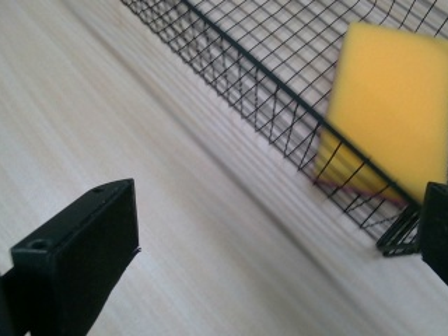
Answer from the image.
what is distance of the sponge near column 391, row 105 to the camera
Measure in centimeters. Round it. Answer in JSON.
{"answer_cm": 17}
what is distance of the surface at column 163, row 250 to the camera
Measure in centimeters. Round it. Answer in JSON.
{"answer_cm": 19}
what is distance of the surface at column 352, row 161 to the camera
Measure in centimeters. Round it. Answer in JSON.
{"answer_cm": 16}
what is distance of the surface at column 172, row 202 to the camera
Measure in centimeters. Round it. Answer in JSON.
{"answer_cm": 20}
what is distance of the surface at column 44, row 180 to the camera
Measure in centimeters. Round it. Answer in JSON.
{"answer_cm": 22}
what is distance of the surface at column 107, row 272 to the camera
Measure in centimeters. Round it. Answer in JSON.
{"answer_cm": 7}
